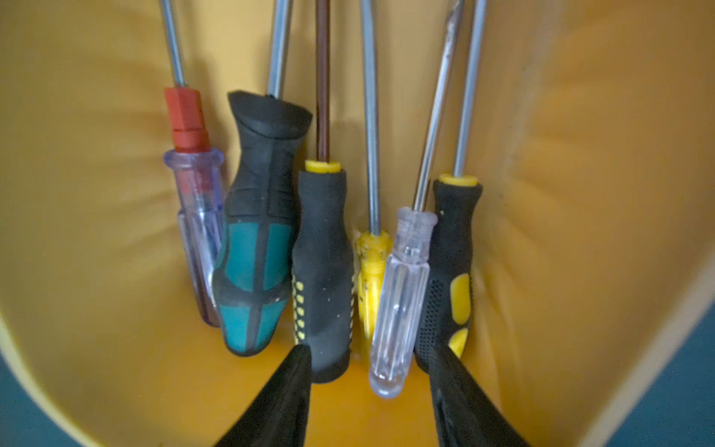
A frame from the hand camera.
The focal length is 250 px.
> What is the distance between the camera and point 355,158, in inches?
4
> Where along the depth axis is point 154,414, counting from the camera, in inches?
4
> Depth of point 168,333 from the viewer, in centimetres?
11
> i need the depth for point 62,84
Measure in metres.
0.07
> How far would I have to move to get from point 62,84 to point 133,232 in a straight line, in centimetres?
5
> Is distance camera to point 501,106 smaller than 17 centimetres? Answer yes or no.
yes
